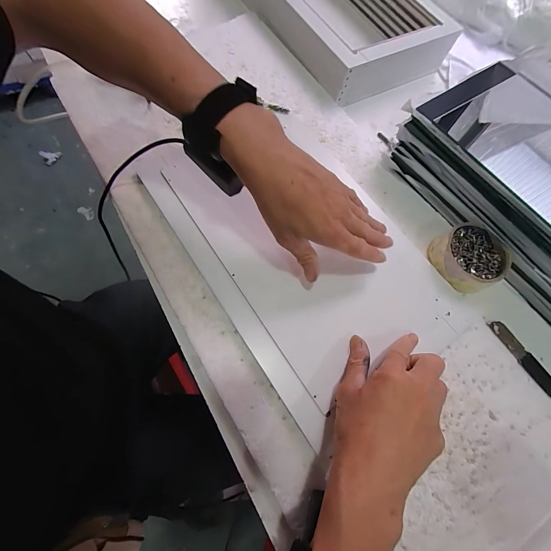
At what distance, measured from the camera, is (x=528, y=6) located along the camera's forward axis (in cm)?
54.9

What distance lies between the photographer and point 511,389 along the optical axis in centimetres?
33.1

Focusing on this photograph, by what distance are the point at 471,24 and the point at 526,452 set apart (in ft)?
2.540

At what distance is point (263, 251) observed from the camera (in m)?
0.352

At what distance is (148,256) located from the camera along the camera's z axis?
35.8cm

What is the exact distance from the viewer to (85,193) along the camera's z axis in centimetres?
134.7

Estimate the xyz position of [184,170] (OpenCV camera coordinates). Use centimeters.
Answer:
(-12.9, -14.8, 39.5)

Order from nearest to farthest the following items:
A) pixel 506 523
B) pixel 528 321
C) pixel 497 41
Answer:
pixel 506 523
pixel 528 321
pixel 497 41

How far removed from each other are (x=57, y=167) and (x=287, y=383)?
173.3 cm

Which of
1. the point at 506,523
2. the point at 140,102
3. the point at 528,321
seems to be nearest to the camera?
the point at 506,523

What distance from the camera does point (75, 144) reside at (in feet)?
4.898

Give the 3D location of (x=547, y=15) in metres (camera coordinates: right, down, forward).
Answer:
(0.526, -0.501, 0.540)

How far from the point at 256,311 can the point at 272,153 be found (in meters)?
0.172

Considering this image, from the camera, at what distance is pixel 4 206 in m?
1.317

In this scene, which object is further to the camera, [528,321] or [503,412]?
[528,321]

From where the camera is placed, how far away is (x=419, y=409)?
0.242m

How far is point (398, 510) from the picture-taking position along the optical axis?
0.206 meters

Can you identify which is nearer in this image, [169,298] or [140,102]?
[169,298]

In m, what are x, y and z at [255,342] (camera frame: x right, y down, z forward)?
(-0.023, 0.078, 0.323)

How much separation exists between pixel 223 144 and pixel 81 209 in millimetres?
1395

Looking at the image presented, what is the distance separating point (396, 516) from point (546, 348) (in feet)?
1.001

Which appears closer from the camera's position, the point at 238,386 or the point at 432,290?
the point at 238,386

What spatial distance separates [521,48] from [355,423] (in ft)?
2.675
